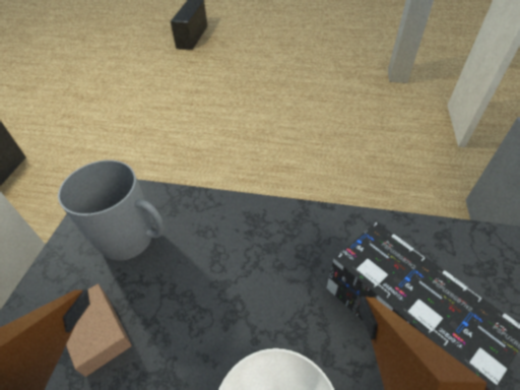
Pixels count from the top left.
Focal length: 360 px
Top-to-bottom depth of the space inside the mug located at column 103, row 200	11.5 cm
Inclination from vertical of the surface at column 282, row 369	46 degrees
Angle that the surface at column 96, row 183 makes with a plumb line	1 degree
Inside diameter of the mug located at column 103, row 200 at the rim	9.3 cm
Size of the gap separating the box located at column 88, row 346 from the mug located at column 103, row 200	4.8 cm
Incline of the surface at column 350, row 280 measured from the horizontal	89 degrees
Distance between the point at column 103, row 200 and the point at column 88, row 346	21.3 cm
